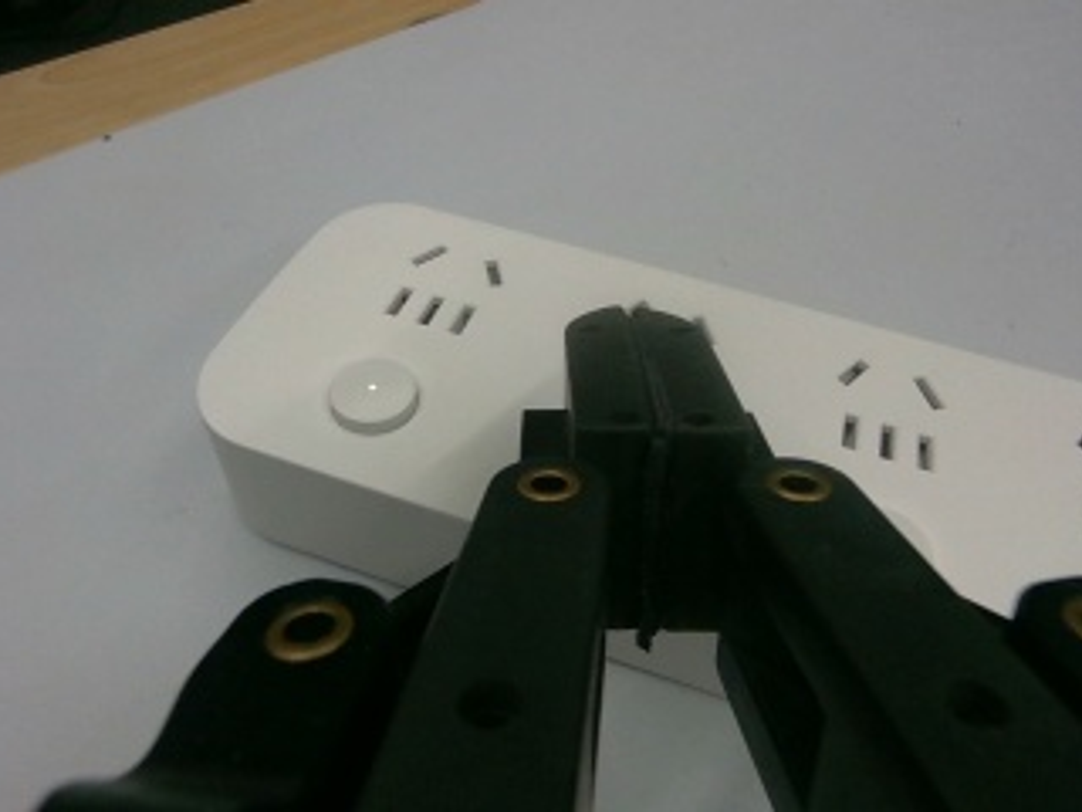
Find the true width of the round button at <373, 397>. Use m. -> About 0.015 metres.
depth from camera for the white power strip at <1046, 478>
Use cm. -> It's roughly 12.5 centimetres from the lens.
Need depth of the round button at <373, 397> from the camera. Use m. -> Somewhere near 0.124 metres.
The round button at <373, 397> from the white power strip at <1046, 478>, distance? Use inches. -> About 4.6 inches.
